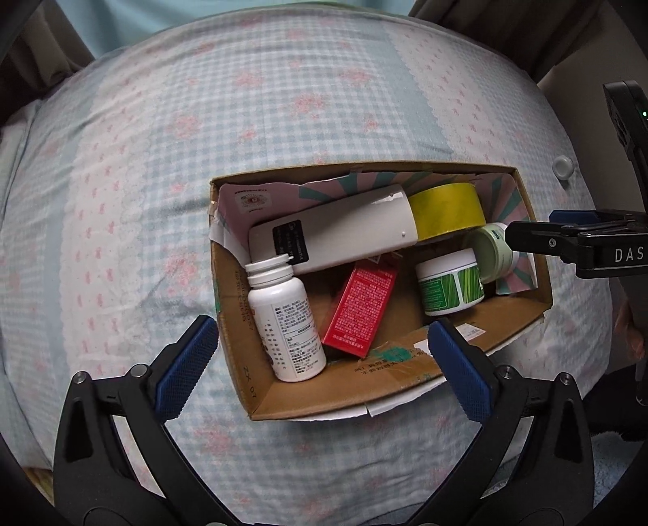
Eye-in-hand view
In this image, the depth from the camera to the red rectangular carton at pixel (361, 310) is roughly 0.215 m.
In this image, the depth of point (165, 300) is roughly 0.233 m.
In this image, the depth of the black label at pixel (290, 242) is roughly 0.220 m.
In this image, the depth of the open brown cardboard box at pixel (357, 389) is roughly 0.164 m.
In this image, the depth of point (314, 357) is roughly 0.199 m.
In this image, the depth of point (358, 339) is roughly 0.209 m.
